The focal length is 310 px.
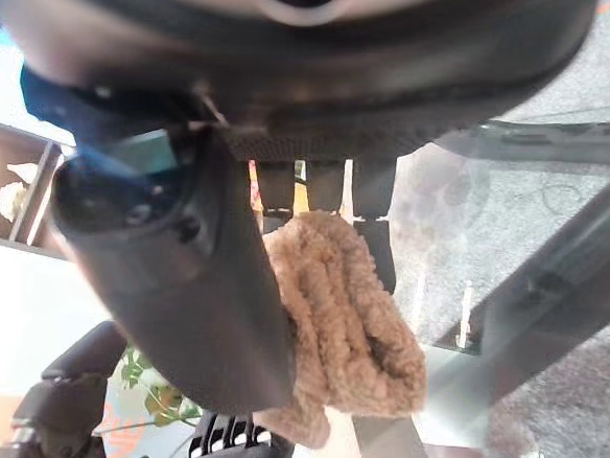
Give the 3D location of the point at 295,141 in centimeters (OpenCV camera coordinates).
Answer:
(-0.2, -1.8, 6.7)

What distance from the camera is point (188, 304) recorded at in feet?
0.184

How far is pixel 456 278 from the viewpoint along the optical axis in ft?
2.152

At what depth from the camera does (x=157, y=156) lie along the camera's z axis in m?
0.051

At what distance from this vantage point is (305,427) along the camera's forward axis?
0.085m

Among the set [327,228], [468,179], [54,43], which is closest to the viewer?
[54,43]

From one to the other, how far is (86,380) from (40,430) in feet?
0.073

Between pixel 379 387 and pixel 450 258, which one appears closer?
pixel 379 387

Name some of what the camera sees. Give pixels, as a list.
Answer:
- cloth (343, 320)

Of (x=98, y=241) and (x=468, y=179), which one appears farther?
(x=468, y=179)

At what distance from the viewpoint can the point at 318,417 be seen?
0.085 m

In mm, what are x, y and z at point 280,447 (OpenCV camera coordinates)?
(-11, 101, 138)

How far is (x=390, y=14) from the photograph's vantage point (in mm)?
43

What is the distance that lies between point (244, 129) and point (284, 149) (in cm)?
1.5

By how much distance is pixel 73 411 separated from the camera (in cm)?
11.8

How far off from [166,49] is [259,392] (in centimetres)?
7.1

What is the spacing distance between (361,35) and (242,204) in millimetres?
33

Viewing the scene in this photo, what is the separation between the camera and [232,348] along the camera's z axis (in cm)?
6.5
